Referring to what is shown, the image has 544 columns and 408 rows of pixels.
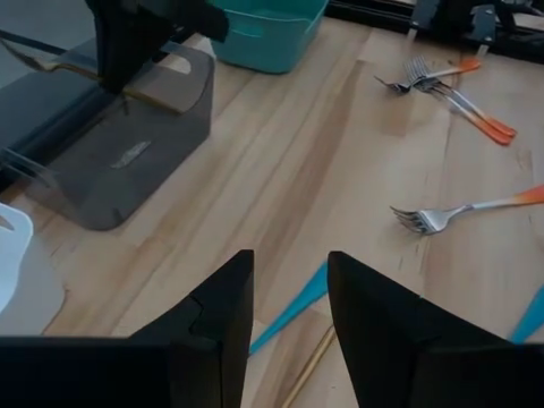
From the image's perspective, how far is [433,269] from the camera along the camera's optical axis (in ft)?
1.04

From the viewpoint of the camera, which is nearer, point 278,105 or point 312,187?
point 312,187

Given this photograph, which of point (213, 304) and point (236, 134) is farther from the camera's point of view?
point (236, 134)

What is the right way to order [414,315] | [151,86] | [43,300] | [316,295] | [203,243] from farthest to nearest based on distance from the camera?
[151,86]
[203,243]
[316,295]
[43,300]
[414,315]

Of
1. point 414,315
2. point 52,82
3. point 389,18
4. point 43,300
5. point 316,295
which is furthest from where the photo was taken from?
point 389,18

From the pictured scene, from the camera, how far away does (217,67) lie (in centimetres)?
50.1

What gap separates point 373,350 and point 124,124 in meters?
0.40

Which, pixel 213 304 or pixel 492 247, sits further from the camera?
pixel 492 247

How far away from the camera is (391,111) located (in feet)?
1.50

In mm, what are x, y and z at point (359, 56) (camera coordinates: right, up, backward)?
(128, 217, -542)

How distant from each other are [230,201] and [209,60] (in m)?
0.15

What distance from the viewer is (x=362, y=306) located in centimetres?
7.9

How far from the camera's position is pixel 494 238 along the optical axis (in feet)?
1.12

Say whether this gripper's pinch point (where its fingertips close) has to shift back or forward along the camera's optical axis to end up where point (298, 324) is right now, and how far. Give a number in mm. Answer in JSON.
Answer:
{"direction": "forward", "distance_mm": 168}

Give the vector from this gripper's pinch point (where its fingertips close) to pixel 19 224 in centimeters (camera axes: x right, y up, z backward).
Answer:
(-16.7, 0.7, -11.7)

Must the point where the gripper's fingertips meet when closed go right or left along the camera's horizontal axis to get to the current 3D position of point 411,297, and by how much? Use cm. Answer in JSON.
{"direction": "right", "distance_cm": 2.1}

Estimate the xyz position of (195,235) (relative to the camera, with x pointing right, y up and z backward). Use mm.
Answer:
(-68, -28, -324)

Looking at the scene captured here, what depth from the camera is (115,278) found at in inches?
11.52

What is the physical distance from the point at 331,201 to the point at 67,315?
24.5cm

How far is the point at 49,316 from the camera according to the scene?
260 mm

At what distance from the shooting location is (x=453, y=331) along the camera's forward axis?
0.203 feet

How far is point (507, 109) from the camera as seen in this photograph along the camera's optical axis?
1.562 ft

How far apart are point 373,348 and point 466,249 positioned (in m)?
0.30

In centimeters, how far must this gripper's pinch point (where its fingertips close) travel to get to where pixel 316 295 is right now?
19.2

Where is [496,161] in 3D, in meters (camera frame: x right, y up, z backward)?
(0.249, 0.047, -0.410)

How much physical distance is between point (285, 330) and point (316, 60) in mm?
395

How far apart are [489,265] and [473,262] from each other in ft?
0.04
